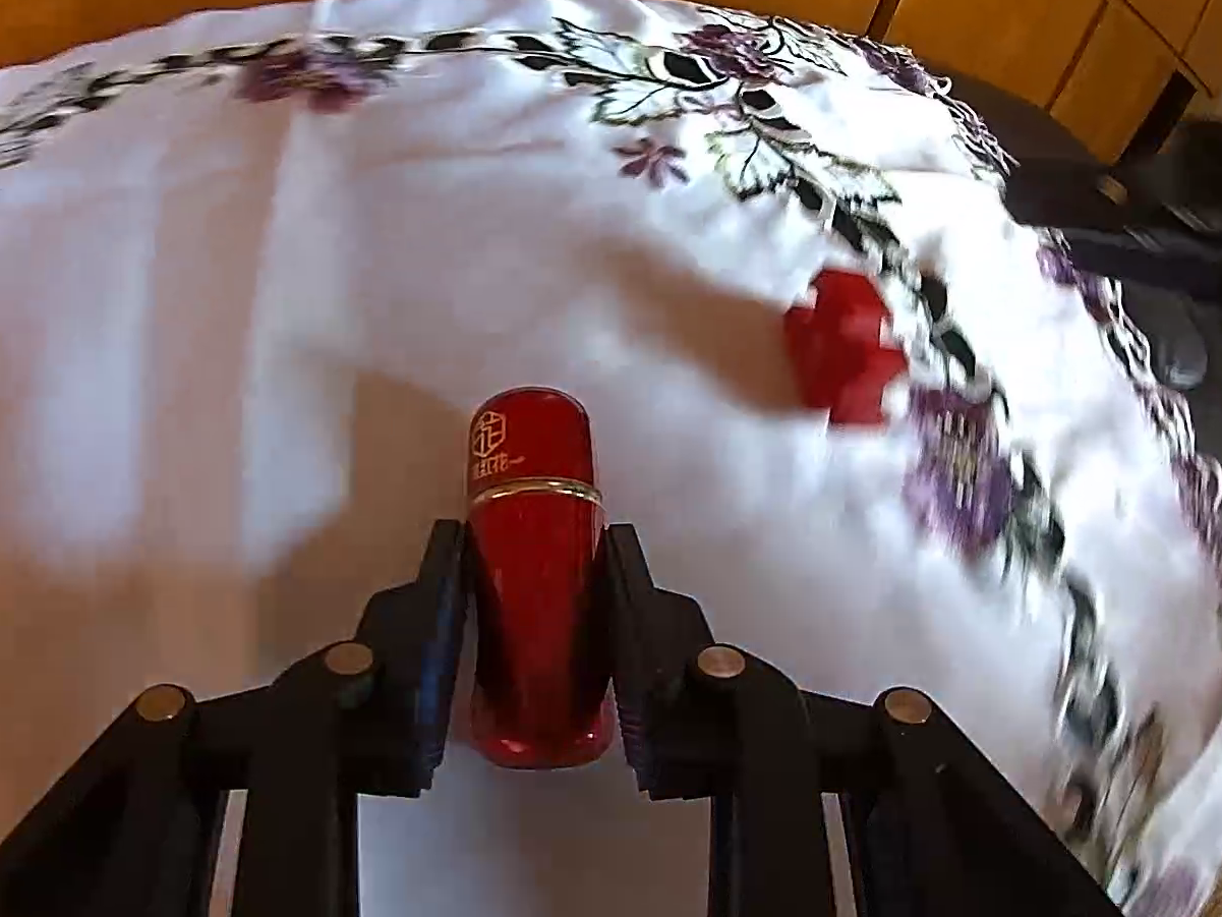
> Camera-to-red cylinder at 536,582 range? Roughly is fine.
About 10 cm.
> Let's figure out how wide the red cylinder at 536,582 is. Roughly is fine.
I'd put it at 2 cm.
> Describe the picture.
A black gripper holds a shiny red, rounded object with a gold band above a white tablecloth embroidered with purple flowers, with a red cross-like object nearby.
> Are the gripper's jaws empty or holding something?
Holding something
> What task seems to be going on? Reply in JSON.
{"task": "gripping a shiny red object over a table"}
